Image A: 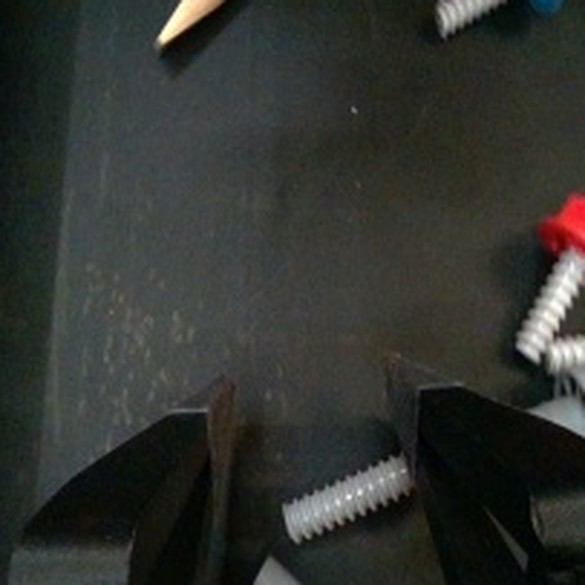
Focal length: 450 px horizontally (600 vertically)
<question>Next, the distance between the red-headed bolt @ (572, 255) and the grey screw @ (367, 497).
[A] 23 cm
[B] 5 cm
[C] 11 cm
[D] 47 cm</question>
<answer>[C]</answer>
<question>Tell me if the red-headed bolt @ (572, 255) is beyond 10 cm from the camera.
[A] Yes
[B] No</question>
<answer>[A]</answer>
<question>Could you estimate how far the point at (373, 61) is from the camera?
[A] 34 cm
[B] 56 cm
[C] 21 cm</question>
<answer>[C]</answer>
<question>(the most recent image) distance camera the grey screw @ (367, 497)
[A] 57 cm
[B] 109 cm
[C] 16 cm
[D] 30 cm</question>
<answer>[C]</answer>
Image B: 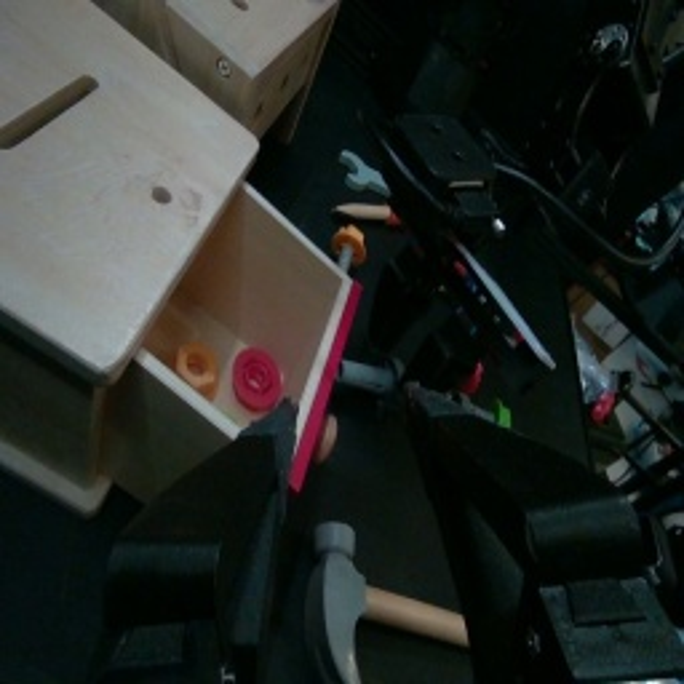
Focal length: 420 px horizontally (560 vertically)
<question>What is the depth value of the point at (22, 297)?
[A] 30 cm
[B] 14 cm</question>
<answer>[B]</answer>
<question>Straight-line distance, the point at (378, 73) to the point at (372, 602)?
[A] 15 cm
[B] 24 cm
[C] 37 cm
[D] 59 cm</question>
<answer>[D]</answer>
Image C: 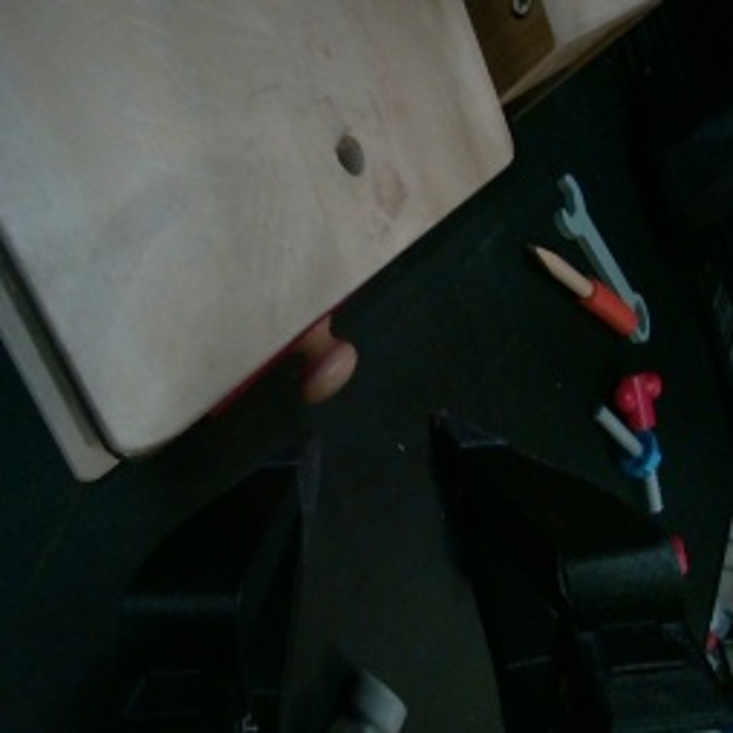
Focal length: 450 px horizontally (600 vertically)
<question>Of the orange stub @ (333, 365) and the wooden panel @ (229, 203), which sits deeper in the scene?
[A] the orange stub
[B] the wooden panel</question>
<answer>[A]</answer>
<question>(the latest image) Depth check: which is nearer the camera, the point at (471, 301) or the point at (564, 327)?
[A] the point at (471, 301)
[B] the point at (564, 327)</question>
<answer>[A]</answer>
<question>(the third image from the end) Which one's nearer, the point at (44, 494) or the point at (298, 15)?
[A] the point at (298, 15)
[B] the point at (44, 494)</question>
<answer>[B]</answer>
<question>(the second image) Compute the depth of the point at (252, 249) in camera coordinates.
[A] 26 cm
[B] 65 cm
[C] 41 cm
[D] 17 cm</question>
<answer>[A]</answer>
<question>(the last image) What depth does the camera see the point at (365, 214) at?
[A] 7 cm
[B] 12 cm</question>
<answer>[B]</answer>
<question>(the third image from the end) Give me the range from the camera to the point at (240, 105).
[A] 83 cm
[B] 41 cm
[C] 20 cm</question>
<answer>[C]</answer>
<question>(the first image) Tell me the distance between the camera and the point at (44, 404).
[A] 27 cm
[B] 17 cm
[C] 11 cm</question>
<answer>[B]</answer>
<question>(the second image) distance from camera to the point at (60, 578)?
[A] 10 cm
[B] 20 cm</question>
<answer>[B]</answer>
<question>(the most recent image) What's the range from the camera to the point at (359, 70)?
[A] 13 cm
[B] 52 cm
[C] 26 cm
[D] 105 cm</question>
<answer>[A]</answer>
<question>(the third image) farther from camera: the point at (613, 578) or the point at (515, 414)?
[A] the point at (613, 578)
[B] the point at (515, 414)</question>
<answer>[B]</answer>
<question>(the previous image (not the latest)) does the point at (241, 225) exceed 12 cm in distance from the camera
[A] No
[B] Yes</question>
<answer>[B]</answer>
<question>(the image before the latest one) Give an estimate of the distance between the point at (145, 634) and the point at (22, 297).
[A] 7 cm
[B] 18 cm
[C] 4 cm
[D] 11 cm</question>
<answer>[D]</answer>
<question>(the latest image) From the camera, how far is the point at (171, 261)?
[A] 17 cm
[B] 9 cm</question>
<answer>[B]</answer>
